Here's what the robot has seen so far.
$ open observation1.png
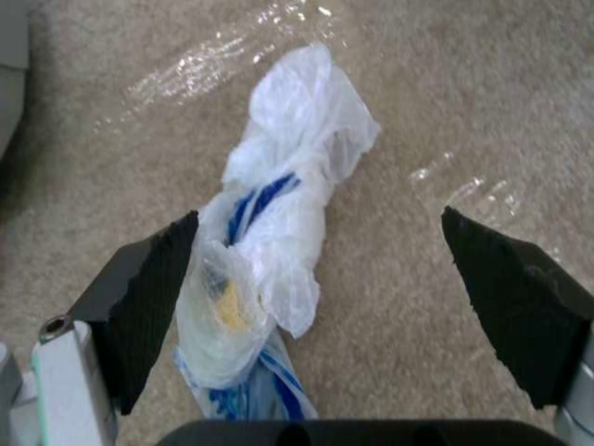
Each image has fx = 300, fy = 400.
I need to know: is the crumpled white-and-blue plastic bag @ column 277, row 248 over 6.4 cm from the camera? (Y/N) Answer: Y
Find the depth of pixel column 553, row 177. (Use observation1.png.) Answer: 16.7 cm
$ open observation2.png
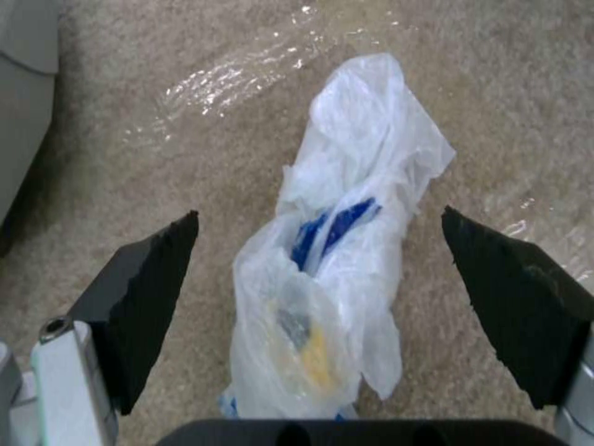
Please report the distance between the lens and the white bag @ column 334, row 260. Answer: 10.9 cm
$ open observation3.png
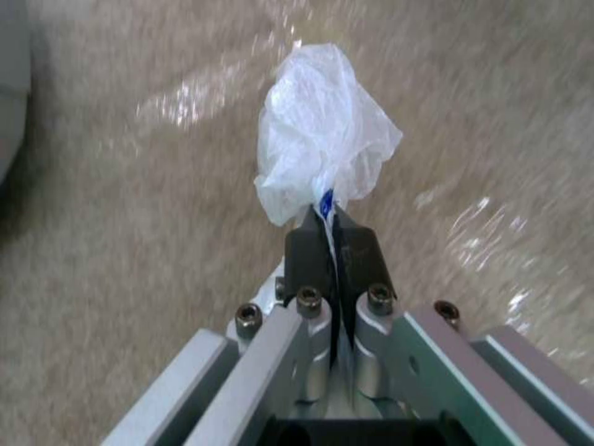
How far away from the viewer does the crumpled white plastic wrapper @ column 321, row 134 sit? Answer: 14.6 cm
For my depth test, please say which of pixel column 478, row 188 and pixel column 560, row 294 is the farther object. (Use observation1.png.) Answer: pixel column 478, row 188
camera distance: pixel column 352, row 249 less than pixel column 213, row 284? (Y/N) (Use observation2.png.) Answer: Y
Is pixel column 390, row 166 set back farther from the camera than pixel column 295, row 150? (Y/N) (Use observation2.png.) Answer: N
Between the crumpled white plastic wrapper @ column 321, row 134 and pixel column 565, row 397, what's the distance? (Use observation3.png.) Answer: 11.1 cm
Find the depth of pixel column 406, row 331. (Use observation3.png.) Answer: 8.3 cm
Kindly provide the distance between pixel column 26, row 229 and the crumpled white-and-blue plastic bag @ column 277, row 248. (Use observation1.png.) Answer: 18.5 cm
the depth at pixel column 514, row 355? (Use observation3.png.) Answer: 7.3 cm
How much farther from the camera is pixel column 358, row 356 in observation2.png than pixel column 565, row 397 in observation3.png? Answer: 3.1 cm
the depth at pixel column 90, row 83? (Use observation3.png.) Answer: 24.9 cm
